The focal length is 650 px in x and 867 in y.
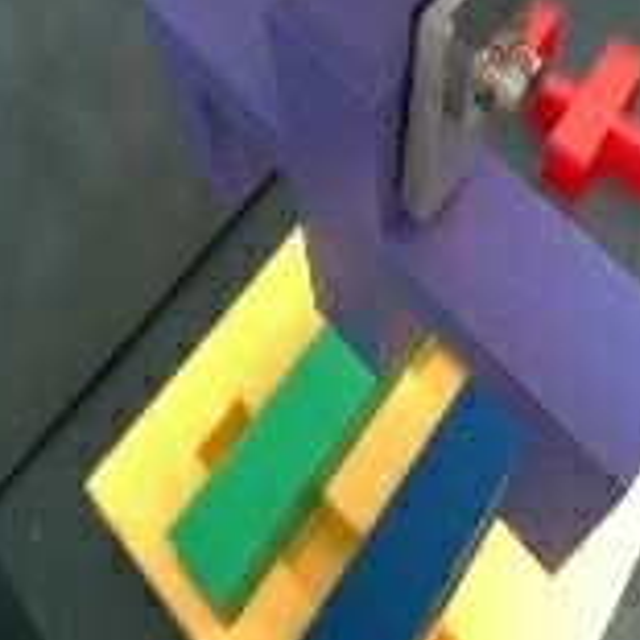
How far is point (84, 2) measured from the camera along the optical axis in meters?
0.412

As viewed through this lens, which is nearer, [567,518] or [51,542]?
[567,518]

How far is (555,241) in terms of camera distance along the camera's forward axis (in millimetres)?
145

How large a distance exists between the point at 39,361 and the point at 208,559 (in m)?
0.180

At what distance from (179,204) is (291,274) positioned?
10.7cm

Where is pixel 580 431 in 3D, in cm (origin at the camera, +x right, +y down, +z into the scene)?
(5.3, 1.7, 13.2)

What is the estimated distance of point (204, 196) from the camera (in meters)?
0.459

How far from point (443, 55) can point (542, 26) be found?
17.17 inches

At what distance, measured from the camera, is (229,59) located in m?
0.173

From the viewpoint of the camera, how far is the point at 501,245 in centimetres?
14.7

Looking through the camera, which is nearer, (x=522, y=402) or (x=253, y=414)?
(x=522, y=402)

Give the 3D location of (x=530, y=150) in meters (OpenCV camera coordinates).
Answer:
(0.160, -0.097, 0.483)

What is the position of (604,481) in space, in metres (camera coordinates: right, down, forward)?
(0.058, 0.024, 0.132)

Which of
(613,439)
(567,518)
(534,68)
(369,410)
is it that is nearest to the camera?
(534,68)

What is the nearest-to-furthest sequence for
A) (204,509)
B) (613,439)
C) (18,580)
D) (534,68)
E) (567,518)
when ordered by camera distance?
(534,68), (613,439), (567,518), (204,509), (18,580)

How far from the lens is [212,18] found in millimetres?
178

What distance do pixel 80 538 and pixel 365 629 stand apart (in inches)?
7.77

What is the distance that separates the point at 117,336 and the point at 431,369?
0.680 feet

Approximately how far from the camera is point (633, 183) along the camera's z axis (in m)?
0.459

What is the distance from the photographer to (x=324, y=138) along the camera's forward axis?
143 millimetres

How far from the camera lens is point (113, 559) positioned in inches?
15.27

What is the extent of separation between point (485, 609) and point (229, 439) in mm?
152

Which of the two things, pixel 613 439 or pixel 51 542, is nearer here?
pixel 613 439
